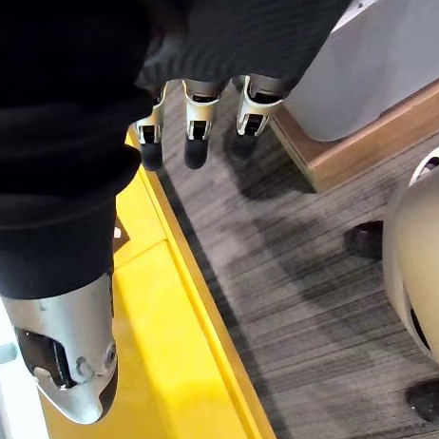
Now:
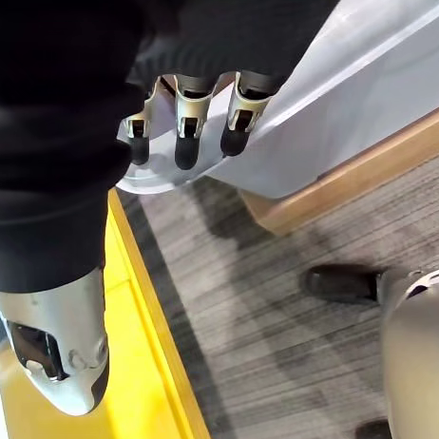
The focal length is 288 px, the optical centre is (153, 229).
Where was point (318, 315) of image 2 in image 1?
[364, 275]
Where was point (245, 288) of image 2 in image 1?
[283, 251]
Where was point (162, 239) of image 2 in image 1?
[189, 206]
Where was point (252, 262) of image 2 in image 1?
[290, 224]
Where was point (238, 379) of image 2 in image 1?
[275, 344]
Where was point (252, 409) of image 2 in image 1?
[291, 373]
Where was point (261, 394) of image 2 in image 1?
[301, 358]
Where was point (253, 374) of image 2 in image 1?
[291, 338]
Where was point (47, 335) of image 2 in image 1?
on the gripper
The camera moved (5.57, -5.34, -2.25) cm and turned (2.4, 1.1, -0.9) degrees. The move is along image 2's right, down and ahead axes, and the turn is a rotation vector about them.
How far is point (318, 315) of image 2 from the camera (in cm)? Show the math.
In image 1: (364, 275)
Lens distortion: small
With the camera's turn undone = (364, 275) rotated by (-2.4, -1.1, 0.9) degrees = (356, 290)
Parallax in x = 356 - 318 = 38 px
Pixels from centre = 356 - 153 = 203 px
Depth = (focal length · move right - pixels from centre · move ahead) / parallax = (288 · 5.57 - 203 · (-2.25)) / 38 = (1604.16 - (-456.75)) / 38 = 2060.91 / 38 = 54.2 cm
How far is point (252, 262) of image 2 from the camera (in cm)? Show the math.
In image 1: (290, 224)
Lens distortion: small
With the camera's turn undone = (290, 224) rotated by (-2.4, -1.1, 0.9) degrees = (283, 238)
Parallax in x = 283 - 252 = 31 px
Pixels from centre = 283 - 153 = 130 px
Depth = (focal length · move right - pixels from centre · move ahead) / parallax = (288 · 5.57 - 130 · (-2.25)) / 31 = (1604.16 - (-292.5)) / 31 = 1896.66 / 31 = 61.2 cm
